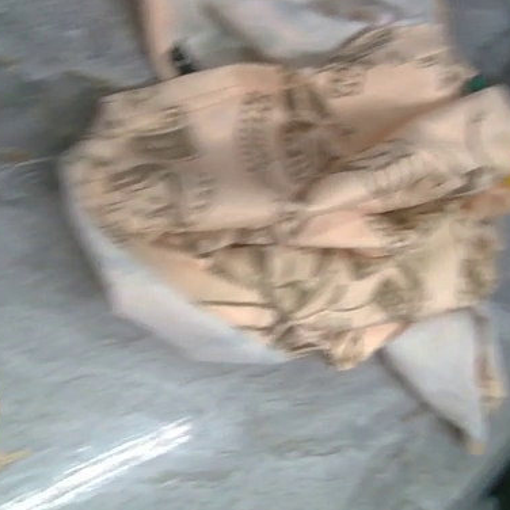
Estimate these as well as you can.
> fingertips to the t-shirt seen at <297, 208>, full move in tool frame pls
right 0.7 inches, down 1.5 inches, forward 5.7 inches
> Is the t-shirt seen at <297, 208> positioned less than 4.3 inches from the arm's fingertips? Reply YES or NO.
NO
